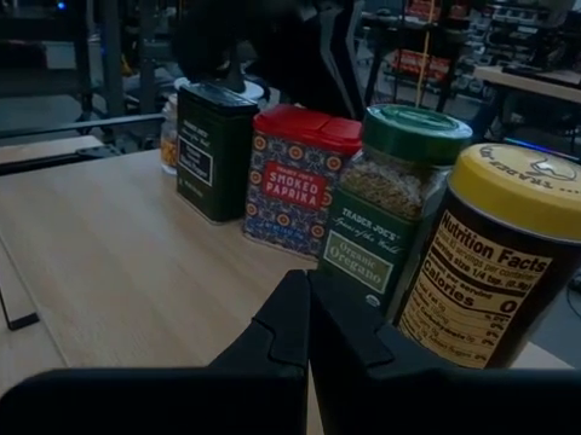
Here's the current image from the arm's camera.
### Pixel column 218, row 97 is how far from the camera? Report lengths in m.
About 0.245 meters.

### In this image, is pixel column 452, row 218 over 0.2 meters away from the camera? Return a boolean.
False

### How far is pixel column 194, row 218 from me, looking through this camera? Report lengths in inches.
About 10.7 inches.

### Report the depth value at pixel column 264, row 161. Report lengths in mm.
About 229 millimeters.

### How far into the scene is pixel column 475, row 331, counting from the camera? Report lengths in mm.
About 144 millimeters.

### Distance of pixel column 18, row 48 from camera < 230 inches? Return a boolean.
True

